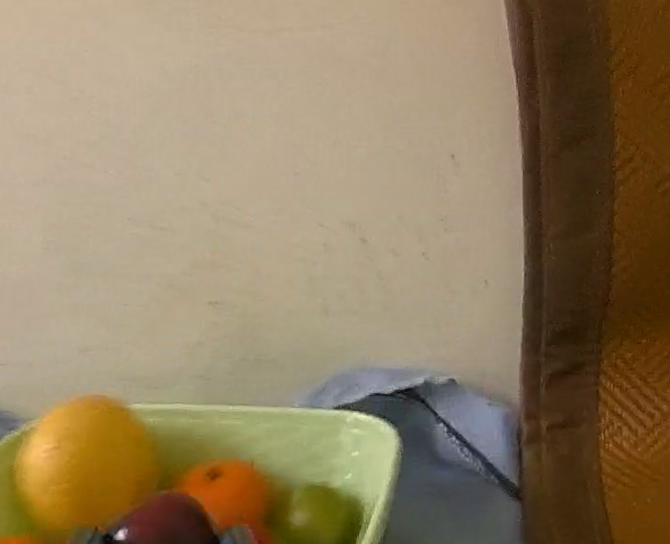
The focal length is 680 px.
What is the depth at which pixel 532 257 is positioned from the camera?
0.985 ft

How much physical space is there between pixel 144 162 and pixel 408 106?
127 mm

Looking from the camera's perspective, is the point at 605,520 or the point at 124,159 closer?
the point at 605,520

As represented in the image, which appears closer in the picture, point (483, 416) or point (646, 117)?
point (646, 117)

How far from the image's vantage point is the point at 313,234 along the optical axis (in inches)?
12.72

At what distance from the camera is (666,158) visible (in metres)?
0.267

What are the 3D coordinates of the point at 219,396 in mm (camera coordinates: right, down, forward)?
(-60, 65, 355)

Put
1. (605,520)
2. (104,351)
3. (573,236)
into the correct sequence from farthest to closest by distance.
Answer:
(104,351) → (573,236) → (605,520)

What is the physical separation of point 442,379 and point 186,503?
0.206m

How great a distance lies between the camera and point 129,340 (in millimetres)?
351

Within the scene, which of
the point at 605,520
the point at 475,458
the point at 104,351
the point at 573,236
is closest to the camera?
the point at 605,520

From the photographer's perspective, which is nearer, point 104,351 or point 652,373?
point 652,373

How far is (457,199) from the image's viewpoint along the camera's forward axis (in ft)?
1.017

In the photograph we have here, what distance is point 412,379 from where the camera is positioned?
327 millimetres

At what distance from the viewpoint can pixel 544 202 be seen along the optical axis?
0.287 meters

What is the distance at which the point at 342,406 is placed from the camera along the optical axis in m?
0.328

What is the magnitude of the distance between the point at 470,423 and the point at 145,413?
6.03 inches

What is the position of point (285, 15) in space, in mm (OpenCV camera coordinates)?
(-17, -115, 294)

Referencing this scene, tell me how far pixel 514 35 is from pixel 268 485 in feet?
0.699

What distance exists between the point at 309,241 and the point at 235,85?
7.9cm

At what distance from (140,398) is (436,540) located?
0.180 metres

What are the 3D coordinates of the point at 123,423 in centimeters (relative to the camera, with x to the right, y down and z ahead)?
(-8.5, 6.1, 26.6)

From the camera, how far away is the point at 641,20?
0.821 feet
